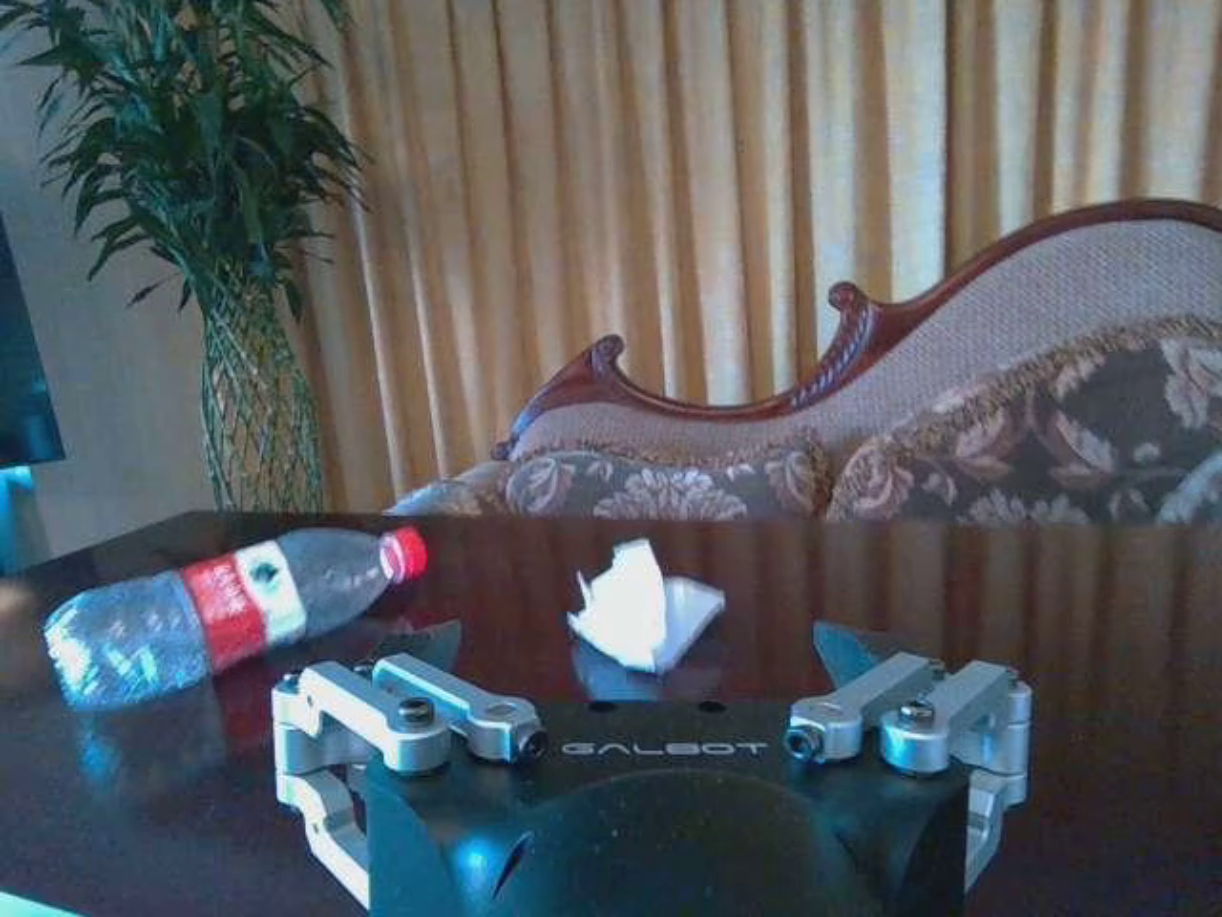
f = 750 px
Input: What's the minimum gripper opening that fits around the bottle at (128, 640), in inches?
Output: 2.4 inches
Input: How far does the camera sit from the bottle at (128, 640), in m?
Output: 0.392 meters
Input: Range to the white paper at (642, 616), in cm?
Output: 38.3 centimeters
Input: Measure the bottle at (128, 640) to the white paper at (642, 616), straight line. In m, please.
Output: 0.272 meters
